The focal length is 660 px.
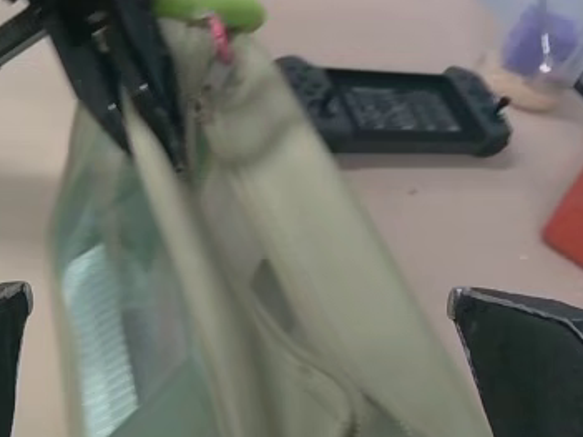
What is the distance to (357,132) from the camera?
512 mm

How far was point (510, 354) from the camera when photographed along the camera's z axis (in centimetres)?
9.3

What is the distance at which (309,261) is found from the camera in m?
0.203

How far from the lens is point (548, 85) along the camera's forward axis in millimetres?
683

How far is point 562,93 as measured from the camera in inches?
27.51

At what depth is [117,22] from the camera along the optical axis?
22.0cm

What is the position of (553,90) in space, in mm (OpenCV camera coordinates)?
(254, -125, 688)

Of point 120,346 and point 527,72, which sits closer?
point 120,346

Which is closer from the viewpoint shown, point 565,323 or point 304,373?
point 565,323

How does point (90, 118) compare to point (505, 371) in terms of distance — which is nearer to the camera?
point (505, 371)

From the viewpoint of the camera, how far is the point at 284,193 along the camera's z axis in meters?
0.217

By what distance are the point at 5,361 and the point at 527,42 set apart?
0.666 metres

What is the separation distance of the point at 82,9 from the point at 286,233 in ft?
0.353

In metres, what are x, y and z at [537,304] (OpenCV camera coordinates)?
(0.031, 0.011, 0.090)

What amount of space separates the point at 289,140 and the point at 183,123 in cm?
3.7

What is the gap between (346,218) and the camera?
0.706 feet

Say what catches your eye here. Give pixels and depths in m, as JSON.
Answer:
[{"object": "green plush keychain", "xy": [205, 5], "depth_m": 0.258}]

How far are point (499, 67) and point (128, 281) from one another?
0.545 meters
